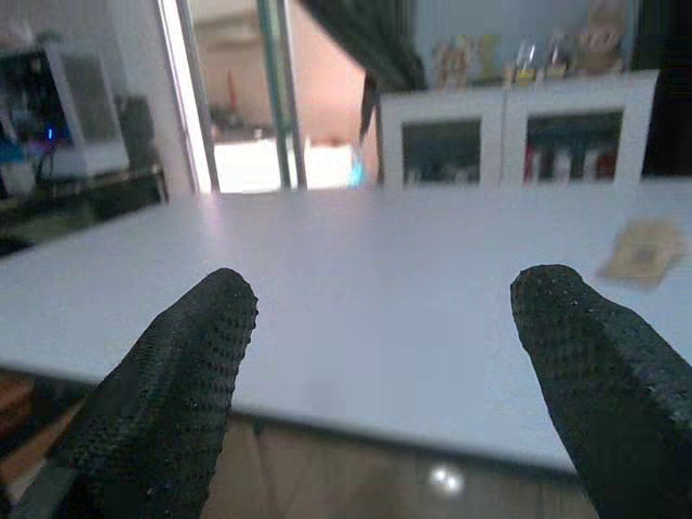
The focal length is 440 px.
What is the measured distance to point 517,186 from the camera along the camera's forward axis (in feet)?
2.784

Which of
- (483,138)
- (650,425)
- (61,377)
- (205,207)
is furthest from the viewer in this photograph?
(483,138)

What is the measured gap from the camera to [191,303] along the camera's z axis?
0.270 feet

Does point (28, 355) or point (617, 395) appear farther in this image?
point (28, 355)

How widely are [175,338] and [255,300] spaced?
0.126ft

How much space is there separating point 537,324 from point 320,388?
23.3cm

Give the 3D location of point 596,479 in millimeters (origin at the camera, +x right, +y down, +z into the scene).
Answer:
(41, 36, 73)

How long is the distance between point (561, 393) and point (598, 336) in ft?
0.055

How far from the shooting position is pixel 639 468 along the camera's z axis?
6.3cm

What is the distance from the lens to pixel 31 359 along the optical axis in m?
0.384

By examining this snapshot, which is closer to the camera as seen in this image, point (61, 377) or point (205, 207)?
point (61, 377)

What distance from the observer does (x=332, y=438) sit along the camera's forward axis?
0.266 m

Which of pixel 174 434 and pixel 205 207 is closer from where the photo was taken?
pixel 174 434

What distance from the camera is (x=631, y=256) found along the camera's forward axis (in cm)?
45.1

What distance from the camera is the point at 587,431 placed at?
75 mm

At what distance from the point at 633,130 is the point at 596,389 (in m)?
1.265

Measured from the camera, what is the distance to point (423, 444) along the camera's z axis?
250mm

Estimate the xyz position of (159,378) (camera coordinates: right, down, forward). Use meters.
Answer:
(-0.027, 0.017, 0.063)

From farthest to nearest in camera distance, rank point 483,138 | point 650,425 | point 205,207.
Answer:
point 483,138, point 205,207, point 650,425

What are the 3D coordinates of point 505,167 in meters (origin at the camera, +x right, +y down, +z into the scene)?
(0.433, -0.261, 1.219)

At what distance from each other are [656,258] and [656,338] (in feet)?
1.485

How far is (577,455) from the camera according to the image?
0.078m
